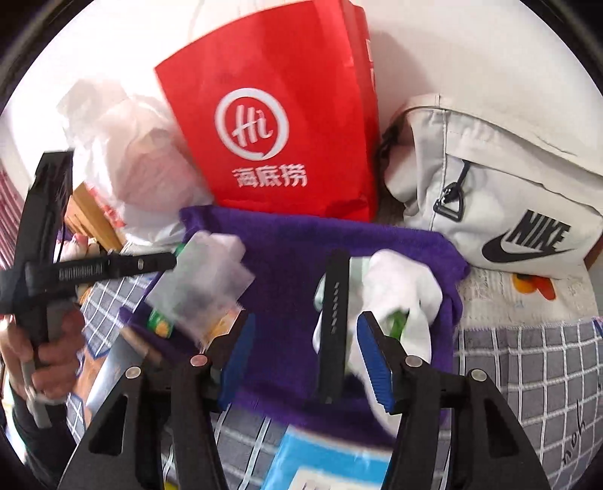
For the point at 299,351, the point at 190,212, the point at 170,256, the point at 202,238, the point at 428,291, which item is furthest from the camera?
the point at 190,212

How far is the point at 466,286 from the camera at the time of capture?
21.4 cm

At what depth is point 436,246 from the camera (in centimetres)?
21.3

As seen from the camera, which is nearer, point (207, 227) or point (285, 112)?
point (285, 112)

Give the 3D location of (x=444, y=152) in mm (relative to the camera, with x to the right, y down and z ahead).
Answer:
(133, -101, 179)

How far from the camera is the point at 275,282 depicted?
0.864 feet

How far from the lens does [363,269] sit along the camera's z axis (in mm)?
197

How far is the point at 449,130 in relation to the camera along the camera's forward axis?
0.162m

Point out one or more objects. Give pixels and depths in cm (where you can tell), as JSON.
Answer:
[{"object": "translucent white sachet", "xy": [204, 278], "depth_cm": 24.6}, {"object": "red paper bag", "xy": [286, 124], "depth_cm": 19.5}, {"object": "white cloth", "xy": [403, 285], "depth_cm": 15.3}, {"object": "black strap", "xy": [334, 324], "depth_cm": 17.2}, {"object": "blue packet", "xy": [328, 463]}, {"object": "purple towel", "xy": [301, 256], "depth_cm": 27.7}]

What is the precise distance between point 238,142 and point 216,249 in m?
0.126

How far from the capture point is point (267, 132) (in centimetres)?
20.8

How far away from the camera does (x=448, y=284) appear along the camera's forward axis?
181 mm

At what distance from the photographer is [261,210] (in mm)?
302

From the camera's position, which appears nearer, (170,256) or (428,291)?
(428,291)

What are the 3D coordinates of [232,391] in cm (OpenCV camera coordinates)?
(-2.7, 5.0, 7.3)

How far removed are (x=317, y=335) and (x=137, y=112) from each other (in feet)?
1.212

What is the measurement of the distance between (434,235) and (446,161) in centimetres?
7.9

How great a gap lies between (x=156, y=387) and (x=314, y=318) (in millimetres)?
176
